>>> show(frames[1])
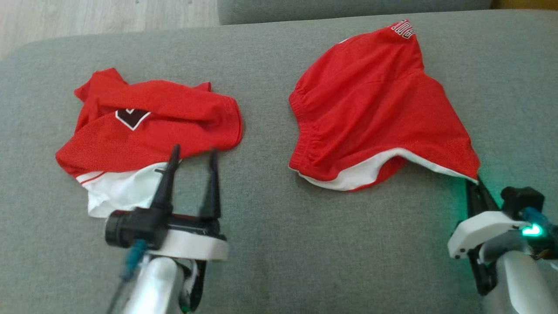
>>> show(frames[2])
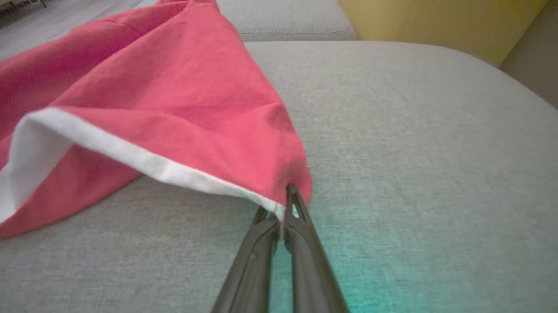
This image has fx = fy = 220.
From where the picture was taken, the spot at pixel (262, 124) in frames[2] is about 11.5cm away.
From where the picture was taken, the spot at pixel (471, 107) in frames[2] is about 19.6cm away.
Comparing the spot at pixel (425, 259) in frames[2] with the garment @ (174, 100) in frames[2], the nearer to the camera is the spot at pixel (425, 259) in frames[2].
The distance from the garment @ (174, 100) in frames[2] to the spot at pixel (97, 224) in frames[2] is 8.6cm.
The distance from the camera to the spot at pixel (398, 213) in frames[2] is 12.4cm.
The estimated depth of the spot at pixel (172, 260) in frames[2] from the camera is 10.6cm.
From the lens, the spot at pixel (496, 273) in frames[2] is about 10.6cm away.
